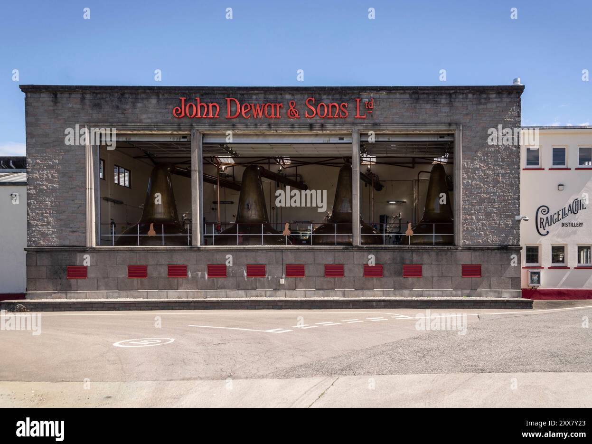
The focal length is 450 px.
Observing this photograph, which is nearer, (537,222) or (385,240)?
(537,222)

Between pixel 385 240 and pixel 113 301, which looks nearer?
pixel 113 301

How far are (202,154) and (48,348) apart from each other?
12.8 metres

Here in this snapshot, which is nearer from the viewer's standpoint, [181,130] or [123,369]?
[123,369]

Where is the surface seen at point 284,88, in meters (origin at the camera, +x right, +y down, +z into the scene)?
(-0.52, -5.91, 19.95)

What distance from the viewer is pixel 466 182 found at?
1988 cm

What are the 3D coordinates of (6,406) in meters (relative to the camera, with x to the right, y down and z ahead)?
(-4.35, 2.78, 6.86)

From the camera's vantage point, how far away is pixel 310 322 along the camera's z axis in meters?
15.1

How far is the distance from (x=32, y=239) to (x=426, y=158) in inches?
909

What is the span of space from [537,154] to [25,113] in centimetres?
2458

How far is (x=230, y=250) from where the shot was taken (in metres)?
19.9

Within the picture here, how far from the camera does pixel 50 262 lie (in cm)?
1967

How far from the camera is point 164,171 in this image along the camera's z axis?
25769 mm

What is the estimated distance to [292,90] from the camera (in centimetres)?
2003

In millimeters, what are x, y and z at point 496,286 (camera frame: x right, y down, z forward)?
(8742, 2817, 19641)

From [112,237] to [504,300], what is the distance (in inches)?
766

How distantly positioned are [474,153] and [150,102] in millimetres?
14454

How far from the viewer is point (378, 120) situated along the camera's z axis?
20128 millimetres

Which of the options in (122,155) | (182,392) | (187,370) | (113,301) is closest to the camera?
(182,392)

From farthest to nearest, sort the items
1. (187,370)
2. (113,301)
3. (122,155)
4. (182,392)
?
(122,155), (113,301), (187,370), (182,392)

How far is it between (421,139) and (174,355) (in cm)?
1509

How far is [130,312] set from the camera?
61.2ft

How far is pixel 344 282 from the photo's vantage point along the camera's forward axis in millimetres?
19886
